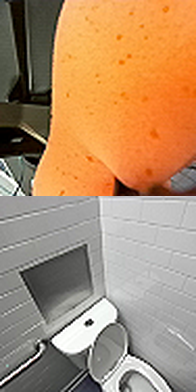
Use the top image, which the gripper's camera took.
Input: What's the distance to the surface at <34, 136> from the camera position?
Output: 299 millimeters.
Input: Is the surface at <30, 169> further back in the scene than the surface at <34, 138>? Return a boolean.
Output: True
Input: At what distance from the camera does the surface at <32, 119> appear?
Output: 296 millimeters.
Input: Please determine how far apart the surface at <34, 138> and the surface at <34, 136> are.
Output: 7 millimeters.
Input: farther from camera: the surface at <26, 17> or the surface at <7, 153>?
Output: The surface at <26, 17>.
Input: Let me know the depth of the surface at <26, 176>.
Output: 513 millimeters.
